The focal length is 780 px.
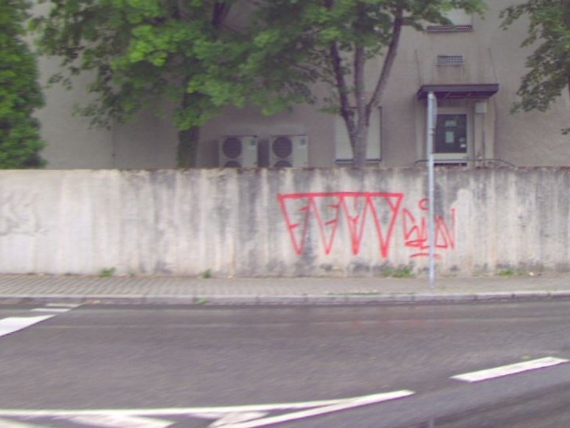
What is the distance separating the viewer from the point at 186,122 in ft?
58.0

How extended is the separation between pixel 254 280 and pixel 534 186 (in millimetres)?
5922

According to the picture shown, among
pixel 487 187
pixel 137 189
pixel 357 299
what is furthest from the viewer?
pixel 487 187

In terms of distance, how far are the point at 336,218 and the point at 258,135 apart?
8.52 metres

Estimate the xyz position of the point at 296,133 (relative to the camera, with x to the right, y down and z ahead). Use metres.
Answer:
(0.35, -2.15, 21.80)

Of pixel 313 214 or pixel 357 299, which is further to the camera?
pixel 313 214

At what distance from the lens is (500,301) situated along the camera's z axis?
12230mm

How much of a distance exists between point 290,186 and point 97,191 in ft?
11.2

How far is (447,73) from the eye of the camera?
21918 mm

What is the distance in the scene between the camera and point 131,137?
894 inches

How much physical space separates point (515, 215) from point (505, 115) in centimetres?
736

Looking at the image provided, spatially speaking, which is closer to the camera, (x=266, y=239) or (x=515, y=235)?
(x=266, y=239)

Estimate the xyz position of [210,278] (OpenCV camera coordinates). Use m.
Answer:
(-1.29, 1.08, 13.88)

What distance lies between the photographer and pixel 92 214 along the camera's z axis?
14.0m

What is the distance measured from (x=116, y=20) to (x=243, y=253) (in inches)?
223

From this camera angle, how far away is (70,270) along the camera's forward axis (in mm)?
14070

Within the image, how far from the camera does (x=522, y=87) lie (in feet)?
66.0

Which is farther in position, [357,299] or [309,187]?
[309,187]

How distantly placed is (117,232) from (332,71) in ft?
21.9

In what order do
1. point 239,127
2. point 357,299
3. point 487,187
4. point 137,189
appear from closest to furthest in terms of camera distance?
point 357,299, point 137,189, point 487,187, point 239,127

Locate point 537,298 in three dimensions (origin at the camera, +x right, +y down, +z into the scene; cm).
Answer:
(408, 131, 1255)

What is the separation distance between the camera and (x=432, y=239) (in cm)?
1305

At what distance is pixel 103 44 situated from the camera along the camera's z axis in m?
21.2
